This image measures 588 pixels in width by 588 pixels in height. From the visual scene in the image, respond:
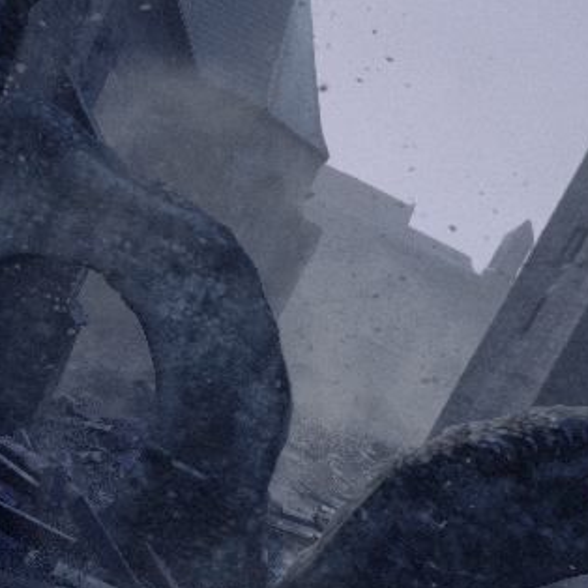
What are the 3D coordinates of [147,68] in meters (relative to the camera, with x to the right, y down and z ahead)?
(-3.10, -4.56, 12.56)

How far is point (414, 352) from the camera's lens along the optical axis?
32.4 meters

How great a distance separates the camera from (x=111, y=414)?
10.0 meters

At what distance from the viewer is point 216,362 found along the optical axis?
629 cm

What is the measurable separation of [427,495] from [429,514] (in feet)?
0.57

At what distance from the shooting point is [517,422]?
5646mm

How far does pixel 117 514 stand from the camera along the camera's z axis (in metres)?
6.28

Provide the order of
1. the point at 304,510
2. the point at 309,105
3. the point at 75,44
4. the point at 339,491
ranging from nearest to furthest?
the point at 75,44, the point at 304,510, the point at 339,491, the point at 309,105

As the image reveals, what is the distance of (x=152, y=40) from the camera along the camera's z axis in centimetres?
1212

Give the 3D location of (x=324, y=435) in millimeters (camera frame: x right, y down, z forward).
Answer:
(803, 4175, 17302)

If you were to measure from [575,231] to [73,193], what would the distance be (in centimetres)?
1076

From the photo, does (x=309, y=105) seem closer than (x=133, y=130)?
No

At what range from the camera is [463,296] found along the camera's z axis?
36.8m

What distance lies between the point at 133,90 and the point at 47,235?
6.99 m

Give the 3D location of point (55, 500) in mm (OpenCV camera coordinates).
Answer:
(-2674, 2310, 6192)

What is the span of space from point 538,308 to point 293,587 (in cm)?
958

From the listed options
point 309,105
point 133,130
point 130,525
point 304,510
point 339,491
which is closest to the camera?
point 130,525

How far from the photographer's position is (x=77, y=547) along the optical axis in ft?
19.7

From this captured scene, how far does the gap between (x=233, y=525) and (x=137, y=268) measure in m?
2.98

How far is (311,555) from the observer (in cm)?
582

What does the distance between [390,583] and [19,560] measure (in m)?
3.77

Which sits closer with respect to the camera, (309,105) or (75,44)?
(75,44)
